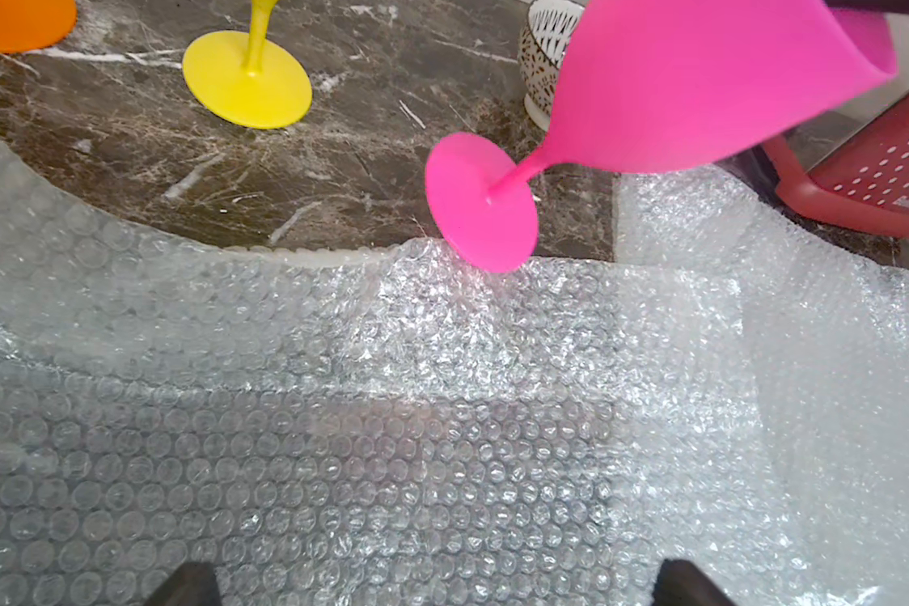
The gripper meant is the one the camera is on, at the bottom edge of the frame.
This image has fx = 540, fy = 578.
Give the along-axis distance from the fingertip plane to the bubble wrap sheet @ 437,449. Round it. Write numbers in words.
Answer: fourteen centimetres
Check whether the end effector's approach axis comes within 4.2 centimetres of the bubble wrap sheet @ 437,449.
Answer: no
